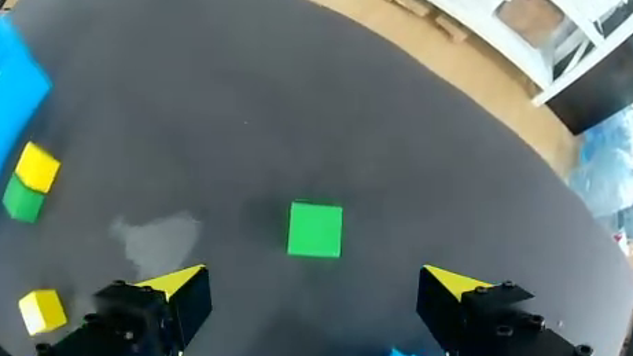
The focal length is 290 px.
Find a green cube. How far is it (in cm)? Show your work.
Location: (316, 228)
Endpoints: (313, 257), (317, 204)
Size in pixels = sqrt((317 - 313)^2 + (257 - 204)^2) = 53 px
Actual size: about 3.0 cm
Distance from the camera = focal length * actual size / size in pixels = 290 * 3.0 / 53 = 16.4 cm
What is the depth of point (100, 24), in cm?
22.4
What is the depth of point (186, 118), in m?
0.203
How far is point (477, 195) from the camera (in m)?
0.207
